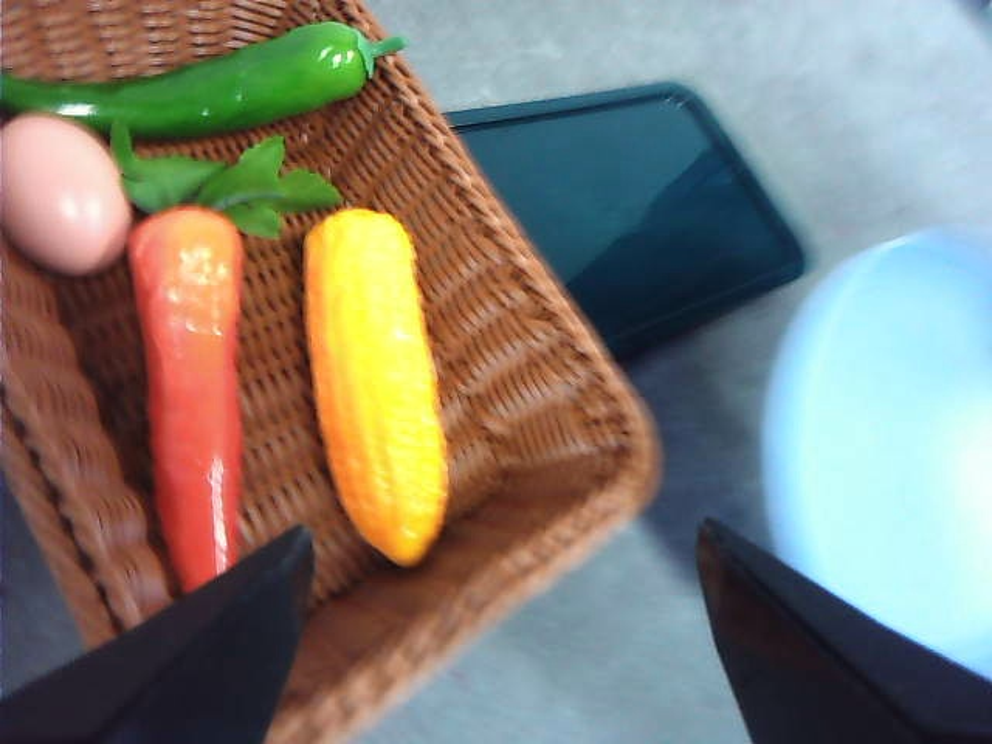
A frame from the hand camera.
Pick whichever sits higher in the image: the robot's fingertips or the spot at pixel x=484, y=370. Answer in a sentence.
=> The spot at pixel x=484, y=370 is higher in the image.
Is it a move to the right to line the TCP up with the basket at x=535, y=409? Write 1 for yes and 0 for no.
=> 1
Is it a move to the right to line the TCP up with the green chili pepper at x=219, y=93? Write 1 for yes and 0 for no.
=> 0
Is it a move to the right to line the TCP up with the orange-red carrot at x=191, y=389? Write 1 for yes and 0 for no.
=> 0
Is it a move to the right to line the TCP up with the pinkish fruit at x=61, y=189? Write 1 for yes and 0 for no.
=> 0
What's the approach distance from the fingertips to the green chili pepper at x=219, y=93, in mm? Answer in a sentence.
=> The forward offset of the green chili pepper at x=219, y=93 from the gripper's fingertips along the approach axis is 213 millimeters.
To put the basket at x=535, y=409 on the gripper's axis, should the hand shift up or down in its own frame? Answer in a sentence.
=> For pointing at the basket at x=535, y=409, the required vertical shift in the gripper's own frame is down.
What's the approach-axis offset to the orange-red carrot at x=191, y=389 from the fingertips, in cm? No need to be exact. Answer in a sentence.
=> For the fingertips to be even with the orange-red carrot at x=191, y=389, the arm must advance 12 centimeters.
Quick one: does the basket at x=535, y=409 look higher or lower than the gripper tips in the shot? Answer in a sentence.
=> In the shot, the basket at x=535, y=409 appears higher than the gripper tips.
